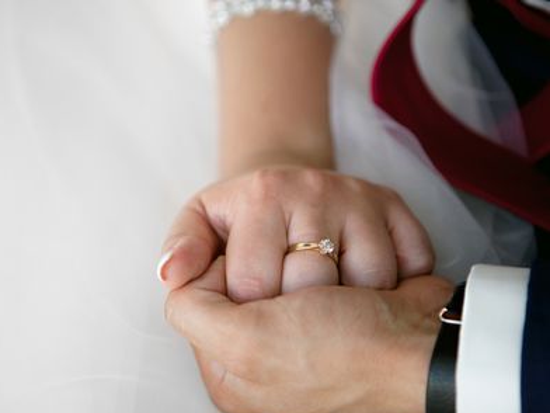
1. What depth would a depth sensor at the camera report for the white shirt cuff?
about 50 centimeters
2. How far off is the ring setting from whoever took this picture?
about 56 centimeters
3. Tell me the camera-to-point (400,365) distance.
about 53 centimeters
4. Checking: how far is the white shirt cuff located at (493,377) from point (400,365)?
about 4 centimeters
